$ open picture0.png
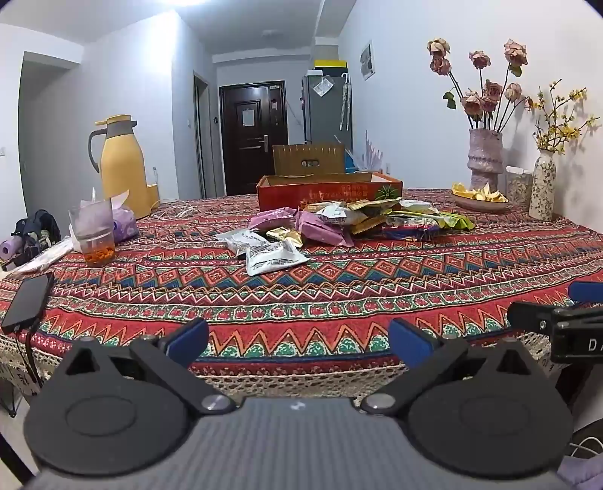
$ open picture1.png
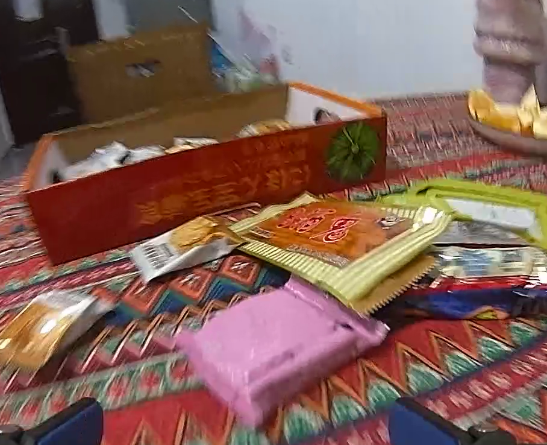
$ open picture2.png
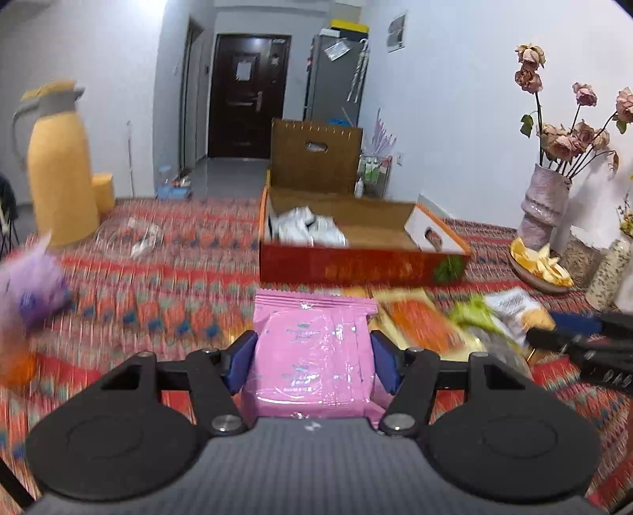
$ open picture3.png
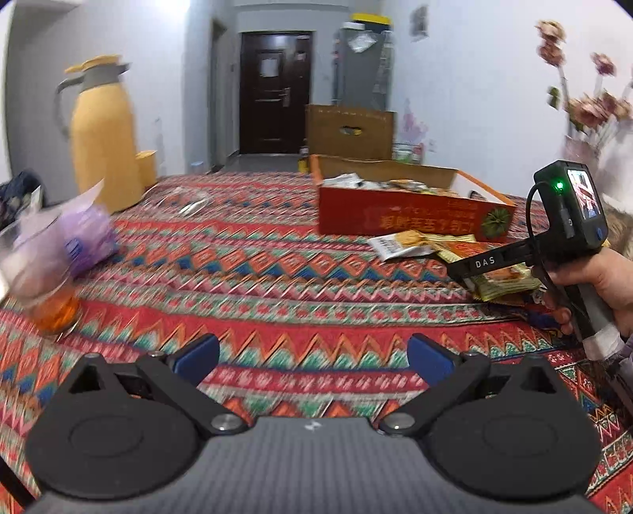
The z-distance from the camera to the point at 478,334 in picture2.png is 31 centimeters.
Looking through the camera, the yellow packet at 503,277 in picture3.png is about 28 centimeters away.
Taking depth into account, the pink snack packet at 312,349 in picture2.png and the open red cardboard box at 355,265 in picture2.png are 28 centimeters apart.
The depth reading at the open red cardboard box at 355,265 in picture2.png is 41 centimeters.
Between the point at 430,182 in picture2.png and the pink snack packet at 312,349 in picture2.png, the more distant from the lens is the point at 430,182 in picture2.png.
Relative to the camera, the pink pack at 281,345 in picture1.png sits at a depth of 21 centimeters.
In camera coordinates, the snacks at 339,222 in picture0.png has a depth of 43 centimeters.
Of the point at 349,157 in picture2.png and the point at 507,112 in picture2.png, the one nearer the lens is the point at 507,112 in picture2.png.
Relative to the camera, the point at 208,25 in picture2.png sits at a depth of 302 centimeters.
